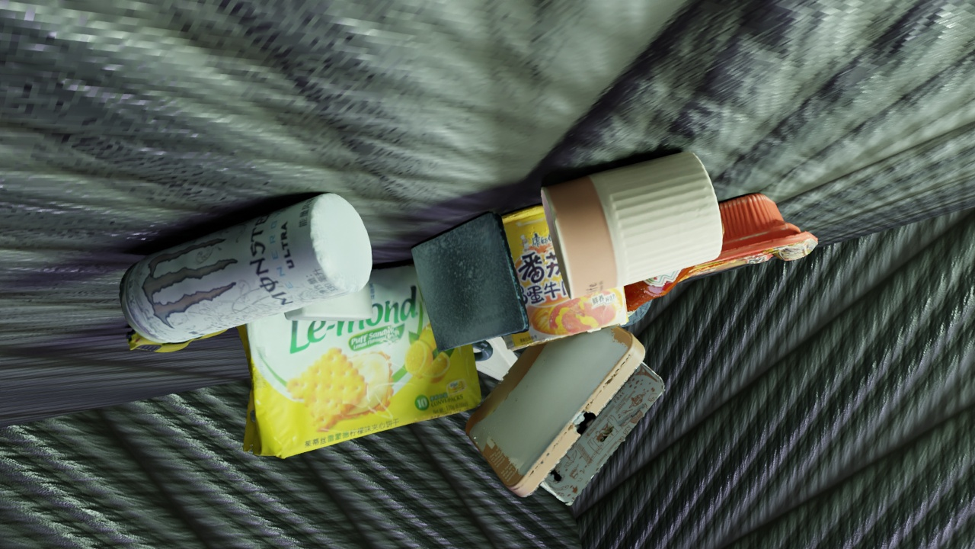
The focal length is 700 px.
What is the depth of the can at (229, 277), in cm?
41.5
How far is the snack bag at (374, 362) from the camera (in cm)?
68.7
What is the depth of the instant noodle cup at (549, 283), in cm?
61.7
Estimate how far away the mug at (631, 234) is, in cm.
50.3
